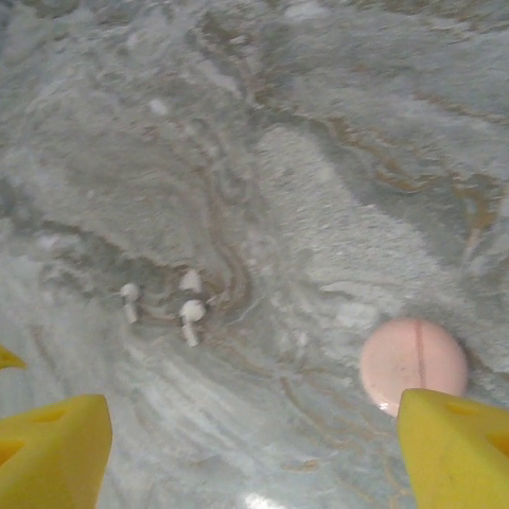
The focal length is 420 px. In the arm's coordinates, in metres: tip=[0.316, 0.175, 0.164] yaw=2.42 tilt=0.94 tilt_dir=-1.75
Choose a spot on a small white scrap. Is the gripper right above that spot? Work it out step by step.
Small white scrap: at (128, 292)
Going straight down, the gripper lands at: (422, 398)
Error right in the picture ≈ -0.215 m
Error up in the picture ≈ 0.084 m
Picture right, in the arm's axes = (cos(yaw), sin(yaw)) = (cos(2.42), sin(2.42)) = (-0.751, 0.661)
Picture up, in the arm's axes = (-sin(yaw), cos(yaw)) = (-0.661, -0.751)
Move = error right · picture right + error up · picture up = -0.215 · (-0.751, 0.661) + 0.084 · (-0.661, -0.751) = (0.106, -0.205) m
Target = tip + move = (0.316, 0.175) + (0.106, -0.205) = (0.422, -0.030) m
Distance to move = √(0.106² + (-0.205)²) = 0.231 m
Lined up (within 0.02 m)? 0.231 ≥ 0.02, so no
